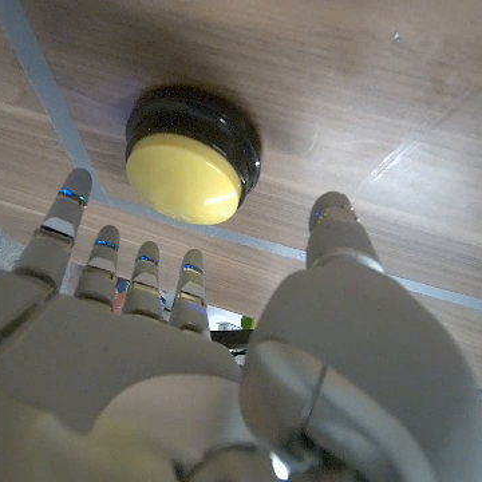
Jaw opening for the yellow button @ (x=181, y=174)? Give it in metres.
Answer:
about 0.067 m
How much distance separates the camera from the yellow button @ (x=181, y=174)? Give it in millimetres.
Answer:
about 164 mm
